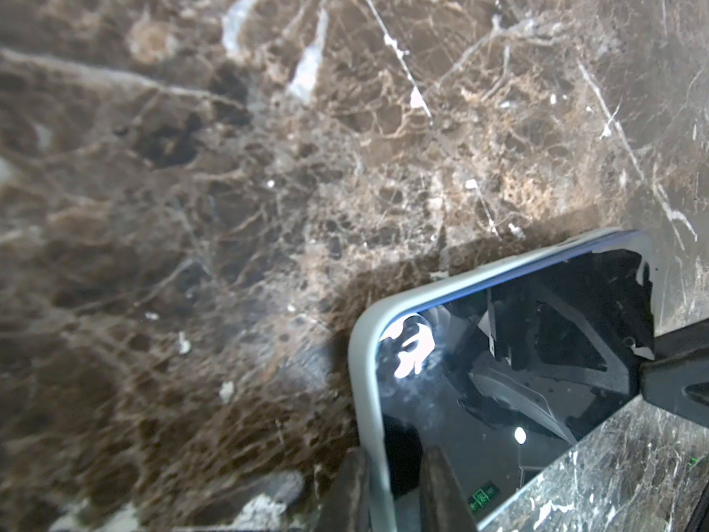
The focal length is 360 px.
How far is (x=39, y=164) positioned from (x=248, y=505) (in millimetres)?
76

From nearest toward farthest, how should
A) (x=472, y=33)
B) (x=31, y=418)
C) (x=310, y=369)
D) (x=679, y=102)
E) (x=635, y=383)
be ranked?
(x=31, y=418) → (x=310, y=369) → (x=472, y=33) → (x=635, y=383) → (x=679, y=102)

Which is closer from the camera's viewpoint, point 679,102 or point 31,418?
point 31,418

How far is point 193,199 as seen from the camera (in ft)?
0.26

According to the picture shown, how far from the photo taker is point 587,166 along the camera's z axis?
0.15 meters

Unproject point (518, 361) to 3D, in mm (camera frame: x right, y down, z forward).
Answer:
(53, 29, 109)

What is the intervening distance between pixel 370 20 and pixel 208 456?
0.356ft

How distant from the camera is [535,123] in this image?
13.3cm

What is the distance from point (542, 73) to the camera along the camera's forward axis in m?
0.14

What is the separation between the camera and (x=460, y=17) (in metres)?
0.11

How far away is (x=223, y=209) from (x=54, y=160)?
2.8 centimetres

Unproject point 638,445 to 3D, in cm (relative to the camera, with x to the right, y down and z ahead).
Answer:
(16.3, 9.6, 18.7)

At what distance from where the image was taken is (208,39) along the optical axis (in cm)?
7.9

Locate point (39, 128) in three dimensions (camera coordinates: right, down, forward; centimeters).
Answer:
(-5.3, -2.2, 6.8)

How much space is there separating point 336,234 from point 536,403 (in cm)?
8.6

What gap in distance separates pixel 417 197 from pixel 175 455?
0.08 metres

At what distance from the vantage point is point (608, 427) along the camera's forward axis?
0.17 metres

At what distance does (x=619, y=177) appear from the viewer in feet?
0.55

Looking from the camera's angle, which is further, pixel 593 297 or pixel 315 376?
pixel 593 297

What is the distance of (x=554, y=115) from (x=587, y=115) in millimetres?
27

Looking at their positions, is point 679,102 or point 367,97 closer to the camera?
point 367,97

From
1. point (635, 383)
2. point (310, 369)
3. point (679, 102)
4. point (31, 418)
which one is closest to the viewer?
point (31, 418)

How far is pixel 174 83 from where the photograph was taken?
7.7 cm
